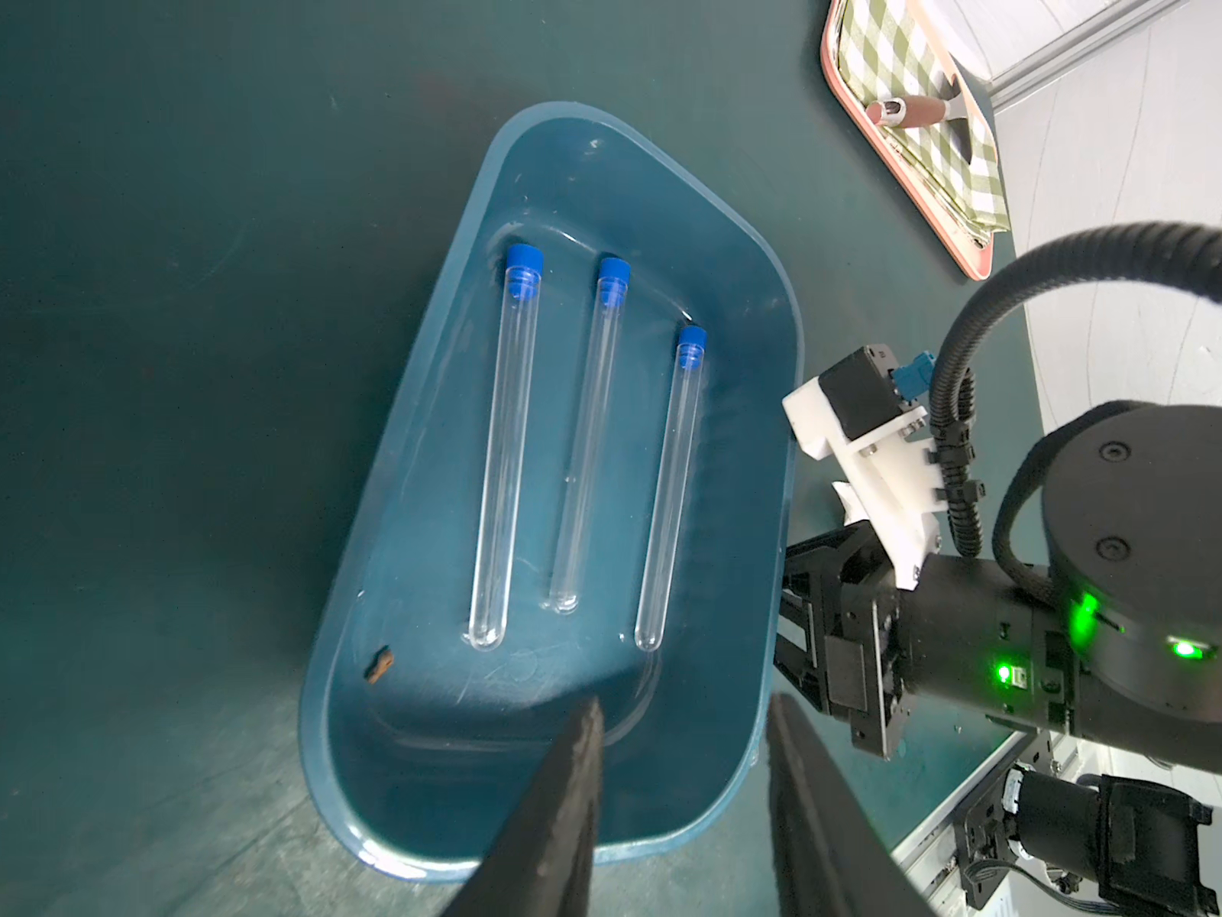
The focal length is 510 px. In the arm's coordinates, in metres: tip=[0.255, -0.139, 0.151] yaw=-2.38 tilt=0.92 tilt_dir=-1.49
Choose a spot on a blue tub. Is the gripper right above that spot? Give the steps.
Blue tub: pixel (450, 714)
Going straight down, the gripper lands at: (462, 642)
Gap right in the image ≈ -0.002 m
Gap up in the image ≈ -0.024 m
Image right, in the arm's axes = (cos(yaw), sin(yaw)) = (cos(-2.38), sin(-2.38)) = (-0.724, -0.690)
Image up, in the arm's axes = (-sin(yaw), cos(yaw)) = (0.690, -0.724)
Move = gap right × image right + gap up × image up = -0.002 × (-0.724, -0.690) + (-0.024) × (0.690, -0.724) = (-0.015, 0.019) m
Target = tip + move = (0.255, -0.139) + (-0.015, 0.019) = (0.240, -0.120) m
Distance to move = √((-0.015)² + 0.019²) = 0.024 m
Lined up (within 0.02 m)? 0.024 ≥ 0.02, so no
